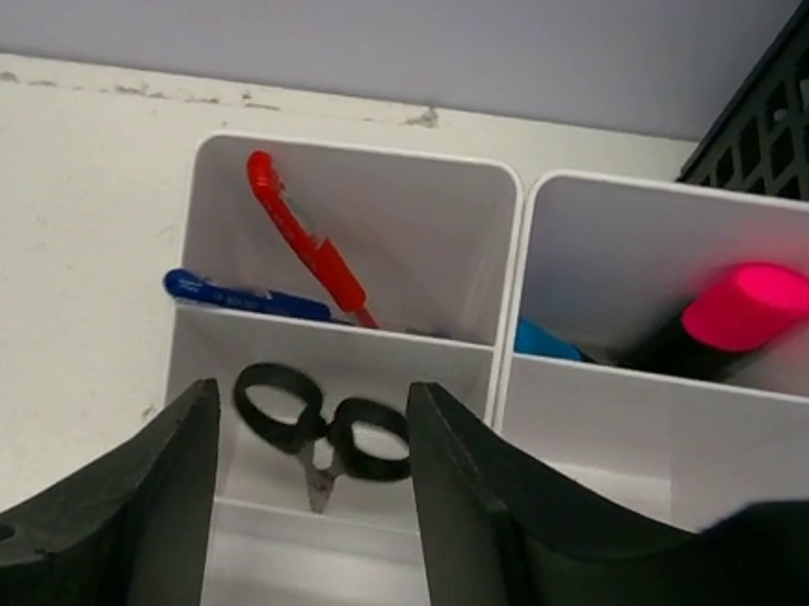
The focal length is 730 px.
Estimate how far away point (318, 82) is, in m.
0.380
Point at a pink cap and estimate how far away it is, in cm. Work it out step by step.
Location: (755, 302)
Endpoints: (693, 337), (801, 275)
Span in the image = √((801 − 693)² + (337 − 275)²) = 125 px
Actual span ≈ 3.6 cm
Depth = focal length × actual span / span in the image = 730 × 3.6 / 125 = 21.0 cm
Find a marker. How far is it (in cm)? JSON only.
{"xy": [186, 285], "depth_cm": 20.6}
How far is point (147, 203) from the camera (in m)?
0.362
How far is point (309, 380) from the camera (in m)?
0.233
